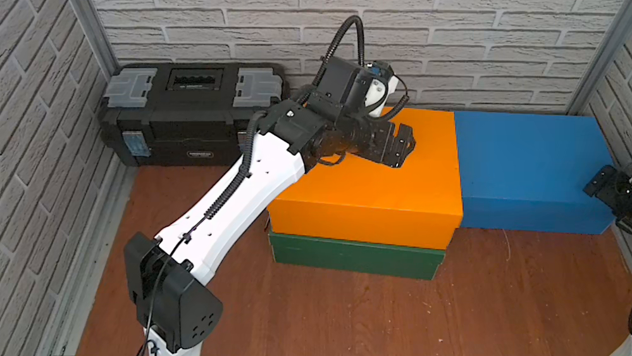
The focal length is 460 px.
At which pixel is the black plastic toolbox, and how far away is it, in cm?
(149, 114), 99.0 cm
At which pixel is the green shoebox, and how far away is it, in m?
(295, 249), 0.896 m
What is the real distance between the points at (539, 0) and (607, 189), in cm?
44.2
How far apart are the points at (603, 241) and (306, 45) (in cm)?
80.7
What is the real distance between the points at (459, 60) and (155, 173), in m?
0.80
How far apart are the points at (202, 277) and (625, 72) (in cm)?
104.1
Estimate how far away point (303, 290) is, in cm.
92.6
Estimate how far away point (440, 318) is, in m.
0.90
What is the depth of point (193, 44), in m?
1.10
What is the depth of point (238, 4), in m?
1.02
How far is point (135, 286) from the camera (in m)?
0.50
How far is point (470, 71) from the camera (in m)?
1.17
